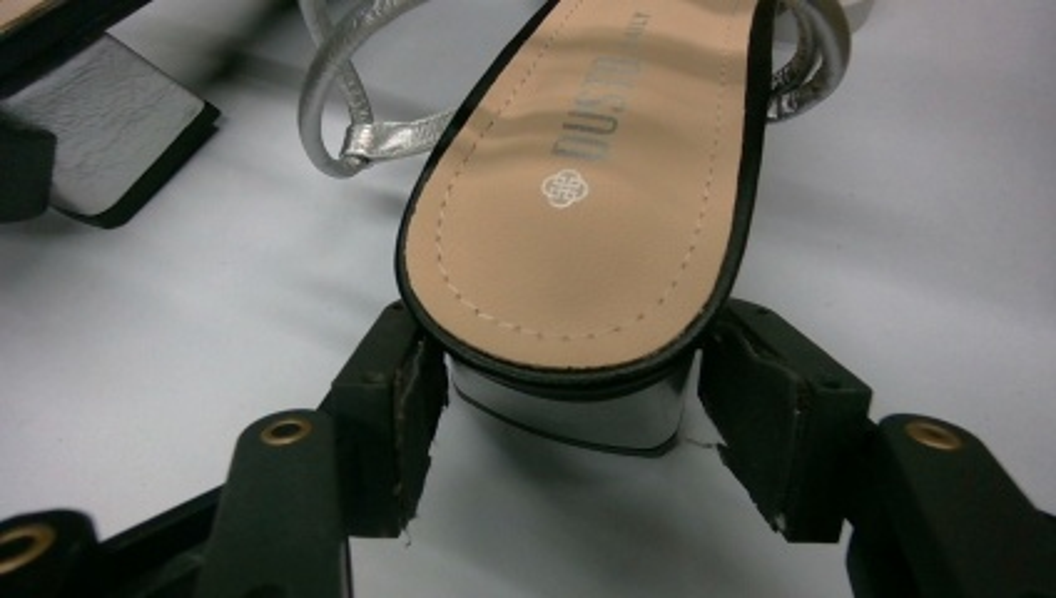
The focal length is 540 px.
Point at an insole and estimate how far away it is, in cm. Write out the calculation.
Location: (569, 225)
Opposite edges: (437, 166), (735, 191)
Apparent size = √((735 - 437)² + (191 - 166)²) = 299 px
Real size ≈ 4.8 cm
Depth = focal length · real size / apparent size = 540 · 4.8 / 299 = 8.7 cm
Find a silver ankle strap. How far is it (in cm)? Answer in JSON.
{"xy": [379, 143], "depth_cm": 13.9}
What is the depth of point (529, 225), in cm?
8.2
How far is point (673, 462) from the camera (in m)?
0.113
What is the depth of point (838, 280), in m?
0.130
